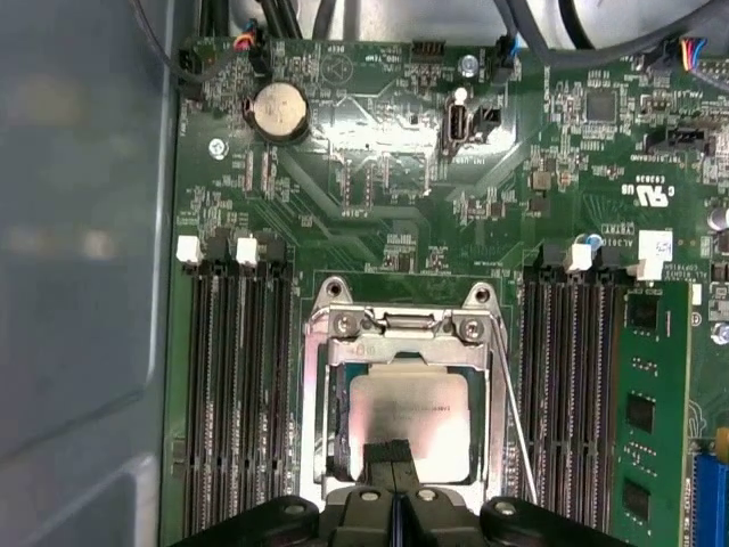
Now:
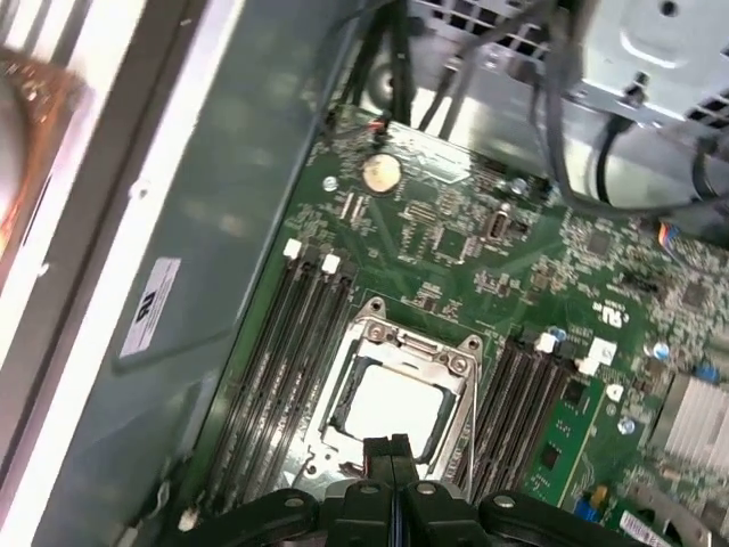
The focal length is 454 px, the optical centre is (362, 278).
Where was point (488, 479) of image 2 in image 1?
[564, 469]
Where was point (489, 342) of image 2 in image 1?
[502, 285]
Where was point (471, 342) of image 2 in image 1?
[477, 294]
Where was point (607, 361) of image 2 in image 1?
[667, 257]
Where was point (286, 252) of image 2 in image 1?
[181, 256]
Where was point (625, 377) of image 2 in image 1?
[699, 269]
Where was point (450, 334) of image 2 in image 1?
[446, 293]
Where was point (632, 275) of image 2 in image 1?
[660, 130]
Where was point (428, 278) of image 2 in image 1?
[392, 228]
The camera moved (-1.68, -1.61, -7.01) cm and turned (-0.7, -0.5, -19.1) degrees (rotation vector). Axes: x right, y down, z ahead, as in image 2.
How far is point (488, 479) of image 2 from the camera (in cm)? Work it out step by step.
Same point in image 1: (564, 469)
Lens distortion: small
With the camera's turn undone = (564, 469) rotated by (0.7, 0.5, 19.1) degrees = (495, 519)
Disparity in y = 519 − 479 = 40 px
Pixels from centre = 519 − 278 = 241 px
Depth = (focal length × move down − pixels from centre × move ahead) / disparity = (454 × (-1.61) − 241 × (-7.01)) / 40 = (-730.94 − (-1689.41)) / 40 = 958.47 / 40 = 24.0 cm
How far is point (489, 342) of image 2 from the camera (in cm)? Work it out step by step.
Same point in image 1: (502, 285)
Lens distortion: small
With the camera's turn undone = (502, 285) rotated by (0.7, 0.5, 19.1) degrees = (497, 326)
Disparity in y = 326 − 342 = -16 px
Pixels from centre = 326 − 278 = 48 px
Depth = (focal length × move down − pixels from centre × move ahead) / disparity = (454 × (-1.61) − 48 × (-7.01)) / (-16) = (-730.94 − (-336.48)) / (-16) = -394.46 / (-16) = 24.7 cm
